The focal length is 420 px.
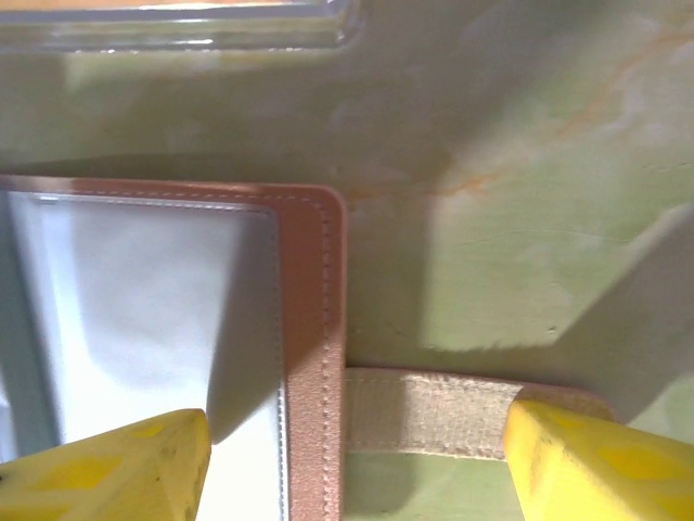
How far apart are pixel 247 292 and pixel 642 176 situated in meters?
0.081

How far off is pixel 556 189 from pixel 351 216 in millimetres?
41

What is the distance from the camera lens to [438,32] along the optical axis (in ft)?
0.253

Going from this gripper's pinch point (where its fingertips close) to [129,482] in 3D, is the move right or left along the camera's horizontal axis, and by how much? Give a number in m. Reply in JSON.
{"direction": "left", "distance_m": 0.035}

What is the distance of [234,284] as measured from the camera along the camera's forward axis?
0.089 metres

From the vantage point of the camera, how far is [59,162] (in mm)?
94

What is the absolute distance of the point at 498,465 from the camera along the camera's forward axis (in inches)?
3.91

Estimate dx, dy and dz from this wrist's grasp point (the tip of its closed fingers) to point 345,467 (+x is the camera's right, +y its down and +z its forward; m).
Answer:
(-0.003, 0.015, 0.013)

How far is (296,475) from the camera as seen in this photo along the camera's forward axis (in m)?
0.099

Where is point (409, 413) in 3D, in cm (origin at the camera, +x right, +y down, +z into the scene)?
(1.4, 3.5, 9.8)

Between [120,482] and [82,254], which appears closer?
[120,482]

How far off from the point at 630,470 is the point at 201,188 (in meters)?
0.090

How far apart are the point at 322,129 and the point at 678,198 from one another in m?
0.069

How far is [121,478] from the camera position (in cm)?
6.3

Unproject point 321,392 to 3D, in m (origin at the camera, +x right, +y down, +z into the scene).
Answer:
(-0.006, 0.029, 0.092)

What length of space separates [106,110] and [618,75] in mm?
101

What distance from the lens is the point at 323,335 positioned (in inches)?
3.50

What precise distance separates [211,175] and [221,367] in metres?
0.042

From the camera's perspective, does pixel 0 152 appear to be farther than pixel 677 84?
Yes

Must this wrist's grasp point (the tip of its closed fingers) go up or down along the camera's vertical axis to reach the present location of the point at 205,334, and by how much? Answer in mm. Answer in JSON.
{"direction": "up", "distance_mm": 20}

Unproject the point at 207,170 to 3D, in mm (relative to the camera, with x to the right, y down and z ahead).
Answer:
(-30, -19, 90)

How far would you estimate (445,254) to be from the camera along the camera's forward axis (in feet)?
0.288

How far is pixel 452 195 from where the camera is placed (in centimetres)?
8.4

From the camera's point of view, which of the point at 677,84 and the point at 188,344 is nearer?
the point at 677,84

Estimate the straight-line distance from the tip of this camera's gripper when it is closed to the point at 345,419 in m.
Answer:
0.006
